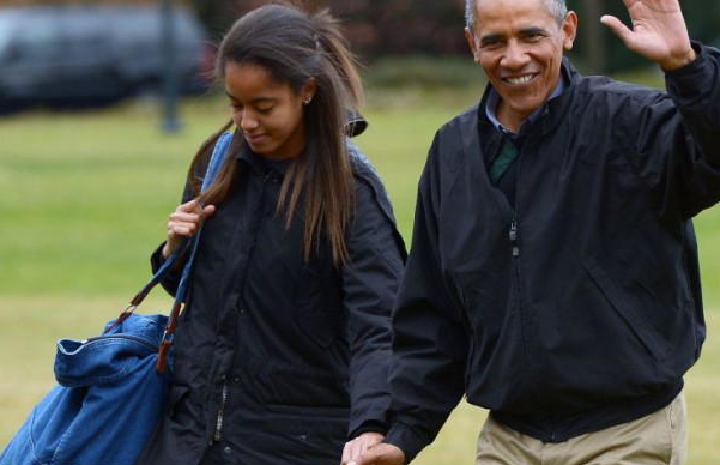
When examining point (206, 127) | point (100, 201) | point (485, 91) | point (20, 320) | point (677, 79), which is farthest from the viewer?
point (206, 127)

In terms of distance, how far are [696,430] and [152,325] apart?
1022 centimetres

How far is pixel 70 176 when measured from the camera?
173 feet

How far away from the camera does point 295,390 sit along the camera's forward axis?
30.8 feet

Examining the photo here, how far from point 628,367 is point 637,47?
2.69 ft

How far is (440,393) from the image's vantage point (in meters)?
8.73

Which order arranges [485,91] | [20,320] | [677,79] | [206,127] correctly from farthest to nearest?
[206,127] → [20,320] → [485,91] → [677,79]

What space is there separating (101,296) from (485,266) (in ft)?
75.8

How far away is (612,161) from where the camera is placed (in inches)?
322

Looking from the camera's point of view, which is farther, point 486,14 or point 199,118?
point 199,118

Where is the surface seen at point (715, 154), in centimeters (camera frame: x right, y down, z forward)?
(78, -17, 759)

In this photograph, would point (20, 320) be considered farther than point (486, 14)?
Yes

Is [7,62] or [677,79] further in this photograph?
[7,62]

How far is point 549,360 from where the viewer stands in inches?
321

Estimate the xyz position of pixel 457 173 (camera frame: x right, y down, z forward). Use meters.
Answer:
(0.24, -0.15, 8.56)

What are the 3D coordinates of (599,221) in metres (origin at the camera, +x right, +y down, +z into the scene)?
(0.57, -0.03, 8.18)

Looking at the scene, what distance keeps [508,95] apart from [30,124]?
2659 inches

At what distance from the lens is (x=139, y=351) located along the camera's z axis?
9.59 meters

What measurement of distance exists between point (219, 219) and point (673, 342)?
72.0 inches

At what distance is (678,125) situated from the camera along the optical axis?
7.87m

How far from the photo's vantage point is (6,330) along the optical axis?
91.0 feet

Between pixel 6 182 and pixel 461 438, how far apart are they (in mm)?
32283

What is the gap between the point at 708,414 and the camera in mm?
20686
